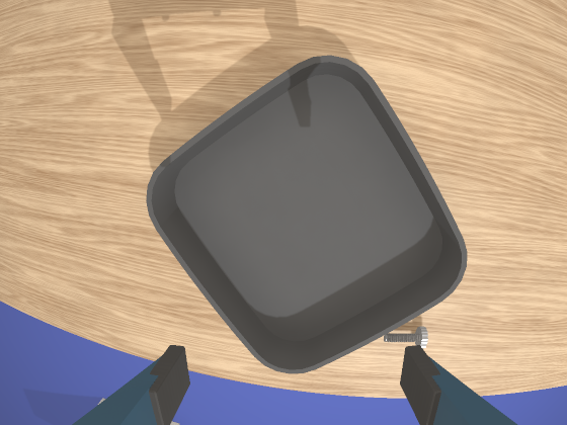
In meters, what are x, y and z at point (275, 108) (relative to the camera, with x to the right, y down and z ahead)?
(-0.006, -0.074, 0.226)

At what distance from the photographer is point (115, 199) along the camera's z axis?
0.26 m

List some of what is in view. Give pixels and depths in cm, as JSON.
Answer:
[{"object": "tray", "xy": [309, 218], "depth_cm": 24.1}, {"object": "bolt", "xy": [415, 336], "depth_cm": 24.6}]

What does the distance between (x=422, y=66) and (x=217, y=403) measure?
1462 mm

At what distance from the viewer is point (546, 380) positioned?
0.26 m

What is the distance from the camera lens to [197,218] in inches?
9.84

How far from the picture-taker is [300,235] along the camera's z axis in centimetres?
24.5

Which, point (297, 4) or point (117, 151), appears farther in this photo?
point (117, 151)

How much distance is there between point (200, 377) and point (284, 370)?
3.945ft

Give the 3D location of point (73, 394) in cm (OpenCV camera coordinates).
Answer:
(-118.4, 101.3, 138.7)

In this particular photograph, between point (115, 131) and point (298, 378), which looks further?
point (298, 378)

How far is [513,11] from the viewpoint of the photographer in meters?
0.19

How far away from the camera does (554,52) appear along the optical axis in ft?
0.62

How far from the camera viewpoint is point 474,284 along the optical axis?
0.24 m

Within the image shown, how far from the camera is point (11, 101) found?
0.816 feet

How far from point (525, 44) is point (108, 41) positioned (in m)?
0.35

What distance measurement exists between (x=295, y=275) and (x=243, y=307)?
4.8cm
